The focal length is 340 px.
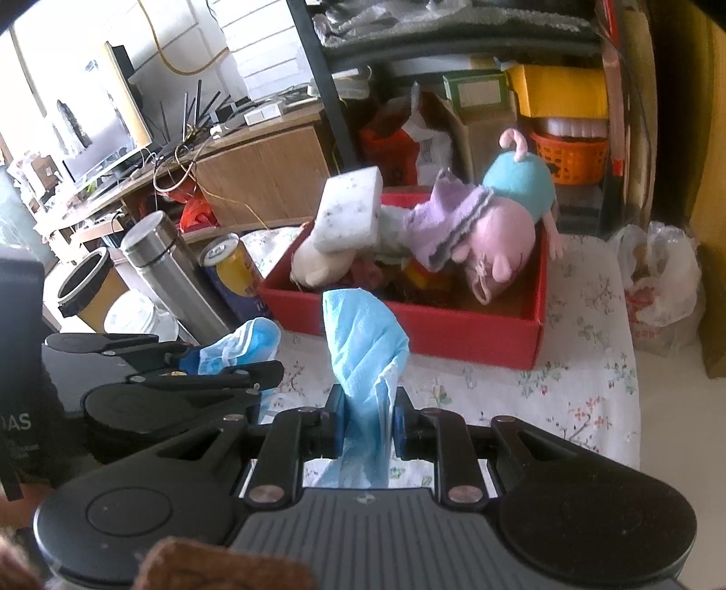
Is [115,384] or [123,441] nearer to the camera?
[123,441]

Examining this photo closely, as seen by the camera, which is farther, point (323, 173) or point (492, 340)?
point (323, 173)

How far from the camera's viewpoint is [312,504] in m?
0.054

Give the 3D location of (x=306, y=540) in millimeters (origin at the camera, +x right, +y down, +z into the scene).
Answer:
(-9, 36, 44)

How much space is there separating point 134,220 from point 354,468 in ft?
4.203

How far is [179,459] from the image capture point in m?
0.066

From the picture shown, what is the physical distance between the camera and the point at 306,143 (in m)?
0.655

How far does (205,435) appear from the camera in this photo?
7.6 cm

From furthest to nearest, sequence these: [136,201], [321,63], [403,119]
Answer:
[136,201] > [403,119] > [321,63]

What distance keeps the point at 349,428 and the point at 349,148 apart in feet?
2.144

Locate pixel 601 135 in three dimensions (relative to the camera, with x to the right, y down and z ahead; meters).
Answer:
(0.529, -0.403, 0.538)

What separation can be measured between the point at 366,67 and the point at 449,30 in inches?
16.36

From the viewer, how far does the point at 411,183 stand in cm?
74.7

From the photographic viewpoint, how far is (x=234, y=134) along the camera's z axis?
0.720 metres

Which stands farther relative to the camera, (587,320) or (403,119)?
(403,119)

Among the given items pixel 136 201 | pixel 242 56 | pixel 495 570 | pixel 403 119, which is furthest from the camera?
pixel 136 201

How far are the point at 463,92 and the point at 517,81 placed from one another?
12.4 centimetres

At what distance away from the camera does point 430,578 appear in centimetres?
3.7

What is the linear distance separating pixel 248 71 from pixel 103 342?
1.052 metres

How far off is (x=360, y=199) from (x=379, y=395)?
228mm

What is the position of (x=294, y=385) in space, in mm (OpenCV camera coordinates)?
(-74, 72, 341)

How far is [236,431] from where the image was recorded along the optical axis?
0.079 metres

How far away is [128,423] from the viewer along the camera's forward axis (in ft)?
0.311
